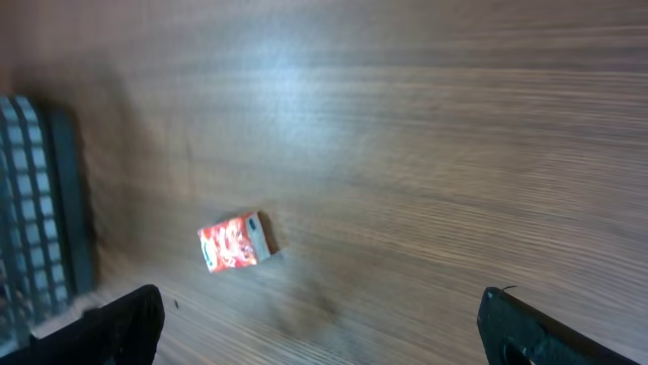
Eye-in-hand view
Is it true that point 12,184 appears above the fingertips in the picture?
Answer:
Yes.
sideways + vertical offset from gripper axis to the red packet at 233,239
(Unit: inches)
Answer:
The in-plane displacement from the gripper axis to the red packet at 233,239 amounts to 3.6 in left and 4.8 in down.
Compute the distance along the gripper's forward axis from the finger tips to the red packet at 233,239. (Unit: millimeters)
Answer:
Roughly 208 mm ahead of the tips.
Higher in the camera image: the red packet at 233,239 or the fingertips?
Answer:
The red packet at 233,239 is higher in the camera image.
